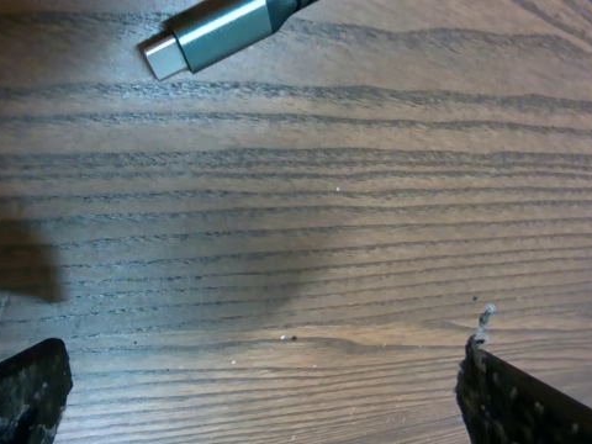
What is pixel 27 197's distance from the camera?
88mm

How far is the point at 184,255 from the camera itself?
4.46 inches

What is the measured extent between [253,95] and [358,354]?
11.9 centimetres

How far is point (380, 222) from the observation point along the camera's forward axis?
0.142 metres

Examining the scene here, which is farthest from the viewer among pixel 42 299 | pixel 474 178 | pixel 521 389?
pixel 474 178

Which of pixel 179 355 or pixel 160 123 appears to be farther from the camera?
pixel 179 355

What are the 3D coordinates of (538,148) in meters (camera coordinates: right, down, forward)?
(0.095, -0.029, 0.163)

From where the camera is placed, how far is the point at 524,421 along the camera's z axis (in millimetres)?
75

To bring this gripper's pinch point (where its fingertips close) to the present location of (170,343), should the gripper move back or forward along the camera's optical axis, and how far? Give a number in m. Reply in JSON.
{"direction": "forward", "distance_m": 0.030}

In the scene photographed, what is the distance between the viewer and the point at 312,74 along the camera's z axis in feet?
0.350

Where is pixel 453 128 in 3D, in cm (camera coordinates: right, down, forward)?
(5.3, -3.1, 13.8)

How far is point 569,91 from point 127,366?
0.185m

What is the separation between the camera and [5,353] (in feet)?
0.333

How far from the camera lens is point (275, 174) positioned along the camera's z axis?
0.377 ft

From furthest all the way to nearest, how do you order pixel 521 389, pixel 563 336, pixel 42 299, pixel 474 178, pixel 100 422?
pixel 563 336 > pixel 474 178 > pixel 100 422 > pixel 42 299 > pixel 521 389

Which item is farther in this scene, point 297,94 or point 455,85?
point 455,85

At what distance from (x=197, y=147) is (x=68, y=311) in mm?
57

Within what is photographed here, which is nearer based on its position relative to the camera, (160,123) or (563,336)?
(160,123)

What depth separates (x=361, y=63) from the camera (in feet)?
0.367

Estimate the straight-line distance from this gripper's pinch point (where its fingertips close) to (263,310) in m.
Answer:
0.042

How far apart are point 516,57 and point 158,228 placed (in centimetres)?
12.7

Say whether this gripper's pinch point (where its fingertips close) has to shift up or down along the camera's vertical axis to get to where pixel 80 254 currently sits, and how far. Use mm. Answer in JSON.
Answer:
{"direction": "up", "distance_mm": 26}

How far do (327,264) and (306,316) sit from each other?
0.87 inches

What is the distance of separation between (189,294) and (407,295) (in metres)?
0.092

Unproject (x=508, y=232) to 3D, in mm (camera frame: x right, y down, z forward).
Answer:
(93, 5, 180)

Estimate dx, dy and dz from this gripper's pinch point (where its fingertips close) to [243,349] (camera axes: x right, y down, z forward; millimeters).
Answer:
(-11, 11, 46)

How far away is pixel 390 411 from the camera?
208 millimetres
